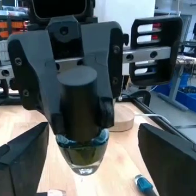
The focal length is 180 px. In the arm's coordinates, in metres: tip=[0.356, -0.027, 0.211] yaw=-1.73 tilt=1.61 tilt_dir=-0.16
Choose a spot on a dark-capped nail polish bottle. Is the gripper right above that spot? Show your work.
Dark-capped nail polish bottle: pixel (82, 147)
Going straight down, the gripper lands at: (92, 128)
Error right in the image ≈ -0.008 m
Error up in the image ≈ -0.028 m
Image right, in the arm's axes = (cos(yaw), sin(yaw)) = (cos(-1.73), sin(-1.73)) = (-0.159, -0.987)
Image up, in the arm's axes = (-sin(yaw), cos(yaw)) = (0.987, -0.159)
Move = error right × image right + error up × image up = -0.008 × (-0.159, -0.987) + (-0.028) × (0.987, -0.159) = (-0.026, 0.012) m
Goal = tip + move = (0.356, -0.027) + (-0.026, 0.012) = (0.330, -0.015) m
Distance to move = √((-0.026)² + 0.012²) = 0.029 m
Lined up (within 0.02 m)? 0.029 ≥ 0.02, so no
